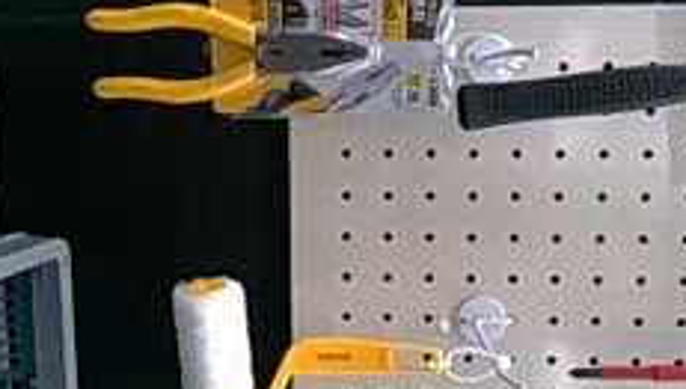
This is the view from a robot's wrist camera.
Q: Distance of the paint roller near [292, 363] from the lens? [cm] Number only.
A: 38.8
Q: Kindly provide the distance between the paint roller near [292, 363] and the spot at pixel [343, 191]. [cm] Number only.
A: 12.6
Q: How much distance separates the camera from the spot at pixel [343, 191]? [cm] Number only.
A: 45.0
Q: Tell me how far into the scene the spot at pixel [491, 345] sits, measured from the camera. [cm] Number only.
A: 45.4
Q: Estimate depth: the spot at pixel [550, 283]. [cm] Number only.
A: 44.6
Q: Compared with the spot at pixel [595, 283], is the spot at pixel [533, 96] closer to the camera? Answer yes or no.
A: Yes
